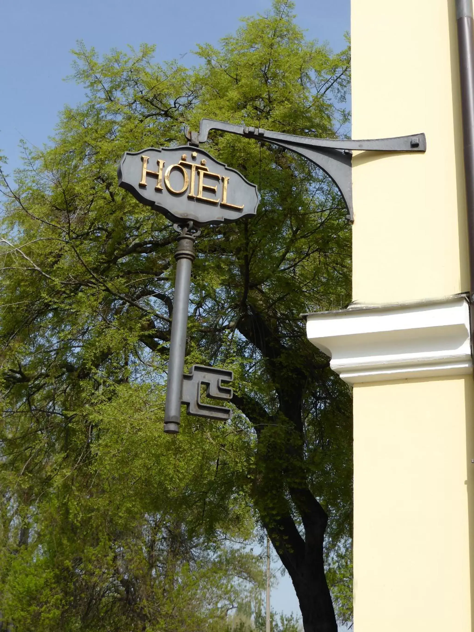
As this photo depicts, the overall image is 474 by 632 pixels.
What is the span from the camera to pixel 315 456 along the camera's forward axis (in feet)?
39.1

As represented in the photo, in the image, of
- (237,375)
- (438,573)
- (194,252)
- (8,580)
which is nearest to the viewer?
(438,573)

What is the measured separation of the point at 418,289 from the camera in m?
3.97

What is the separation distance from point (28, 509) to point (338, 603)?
617cm

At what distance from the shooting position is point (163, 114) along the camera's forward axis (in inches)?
542

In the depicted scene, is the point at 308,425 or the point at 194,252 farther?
the point at 308,425

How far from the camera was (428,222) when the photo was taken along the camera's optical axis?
162 inches

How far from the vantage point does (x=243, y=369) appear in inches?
477

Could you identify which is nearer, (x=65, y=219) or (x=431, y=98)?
(x=431, y=98)

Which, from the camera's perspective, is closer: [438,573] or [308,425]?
[438,573]

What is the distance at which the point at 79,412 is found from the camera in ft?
38.3

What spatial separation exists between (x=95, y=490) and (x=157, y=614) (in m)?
6.47

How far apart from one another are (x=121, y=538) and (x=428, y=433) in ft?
48.5

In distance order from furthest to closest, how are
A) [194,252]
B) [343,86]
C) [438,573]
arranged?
[343,86], [194,252], [438,573]

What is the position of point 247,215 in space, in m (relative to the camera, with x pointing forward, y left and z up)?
(4.20, -0.05, 0.54)

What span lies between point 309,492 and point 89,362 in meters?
4.17

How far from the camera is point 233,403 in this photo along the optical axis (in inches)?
481

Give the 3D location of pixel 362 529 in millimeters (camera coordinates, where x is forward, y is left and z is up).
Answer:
(3676, -591, -1009)

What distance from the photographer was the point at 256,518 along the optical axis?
1288 cm

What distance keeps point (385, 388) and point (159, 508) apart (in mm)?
9278

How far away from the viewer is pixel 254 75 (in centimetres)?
1283

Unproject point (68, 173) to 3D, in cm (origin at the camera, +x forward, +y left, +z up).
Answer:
(1270, 275, 233)

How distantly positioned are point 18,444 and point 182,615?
6007 mm
